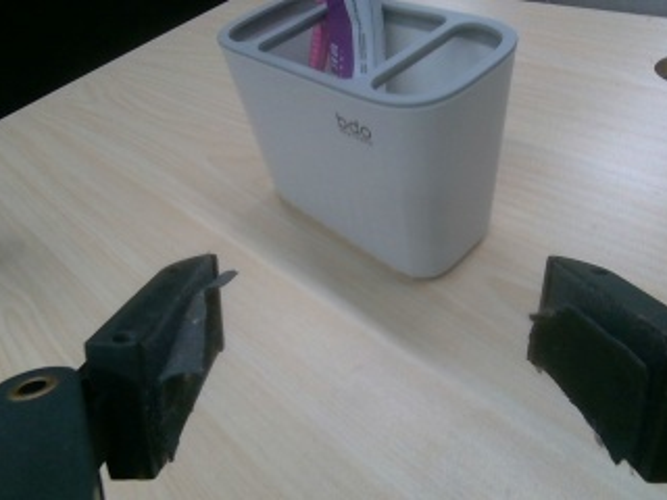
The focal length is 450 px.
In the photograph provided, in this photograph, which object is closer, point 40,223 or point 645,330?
point 645,330

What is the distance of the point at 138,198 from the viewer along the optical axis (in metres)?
0.35

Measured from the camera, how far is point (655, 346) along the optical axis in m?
0.07

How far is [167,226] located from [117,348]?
27.0 centimetres

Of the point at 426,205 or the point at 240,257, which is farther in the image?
the point at 240,257

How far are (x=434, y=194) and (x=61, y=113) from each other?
433 mm

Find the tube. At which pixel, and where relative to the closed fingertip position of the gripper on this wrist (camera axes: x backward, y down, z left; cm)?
(344, 23), offset (-12.3, -12.4, 0.4)

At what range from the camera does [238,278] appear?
27.6 centimetres

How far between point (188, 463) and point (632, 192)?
28.8 centimetres

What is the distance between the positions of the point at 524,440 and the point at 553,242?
116 millimetres

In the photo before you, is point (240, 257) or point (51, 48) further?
point (51, 48)

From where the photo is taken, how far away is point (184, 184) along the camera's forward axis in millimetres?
349

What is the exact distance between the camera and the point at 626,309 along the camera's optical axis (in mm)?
73

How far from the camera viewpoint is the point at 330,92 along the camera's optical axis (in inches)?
7.49

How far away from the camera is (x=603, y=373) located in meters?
0.08

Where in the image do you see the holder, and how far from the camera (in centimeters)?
(386, 157), 19.4 centimeters

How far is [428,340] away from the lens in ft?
0.75

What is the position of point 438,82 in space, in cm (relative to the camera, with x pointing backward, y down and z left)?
(-21.8, -8.1, -5.1)

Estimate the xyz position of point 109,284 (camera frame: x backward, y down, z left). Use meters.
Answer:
(-0.290, 0.022, 0.143)
